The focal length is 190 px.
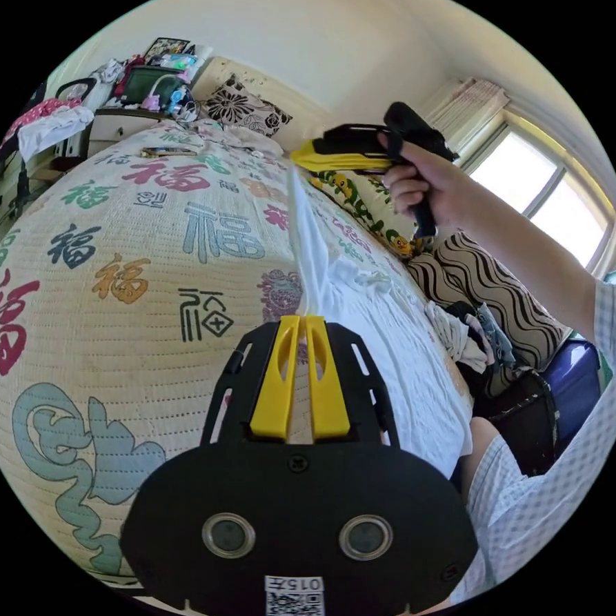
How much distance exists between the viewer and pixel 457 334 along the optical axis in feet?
2.323

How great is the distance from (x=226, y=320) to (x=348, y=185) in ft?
4.490

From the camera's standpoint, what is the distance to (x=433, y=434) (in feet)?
1.014

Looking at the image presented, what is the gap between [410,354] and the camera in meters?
0.439

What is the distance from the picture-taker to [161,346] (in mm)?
152

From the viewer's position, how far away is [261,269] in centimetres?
31.0

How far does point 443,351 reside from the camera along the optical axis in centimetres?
68.0

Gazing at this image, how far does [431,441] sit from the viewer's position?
291 millimetres

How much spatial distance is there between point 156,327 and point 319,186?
132.7cm

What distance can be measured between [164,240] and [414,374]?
0.542 m

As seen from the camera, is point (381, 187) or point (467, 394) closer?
point (467, 394)

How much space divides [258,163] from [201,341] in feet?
3.404

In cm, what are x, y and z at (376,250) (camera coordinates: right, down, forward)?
(35.3, -30.0, 94.5)

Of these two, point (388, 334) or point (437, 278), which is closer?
point (388, 334)

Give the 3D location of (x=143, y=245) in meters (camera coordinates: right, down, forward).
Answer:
(-0.219, -0.085, 0.196)

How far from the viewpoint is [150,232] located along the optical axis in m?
0.214

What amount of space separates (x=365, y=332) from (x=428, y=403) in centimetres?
23.7

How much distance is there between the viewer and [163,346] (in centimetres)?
15.3

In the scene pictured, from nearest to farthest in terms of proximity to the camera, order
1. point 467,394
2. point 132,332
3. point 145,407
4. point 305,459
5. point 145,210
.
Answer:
point 305,459, point 145,407, point 132,332, point 145,210, point 467,394

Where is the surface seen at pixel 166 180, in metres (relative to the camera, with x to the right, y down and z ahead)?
(-0.319, -0.293, 0.313)

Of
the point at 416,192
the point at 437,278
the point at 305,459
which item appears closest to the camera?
the point at 305,459

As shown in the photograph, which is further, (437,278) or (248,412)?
(437,278)

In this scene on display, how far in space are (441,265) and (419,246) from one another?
0.848 feet
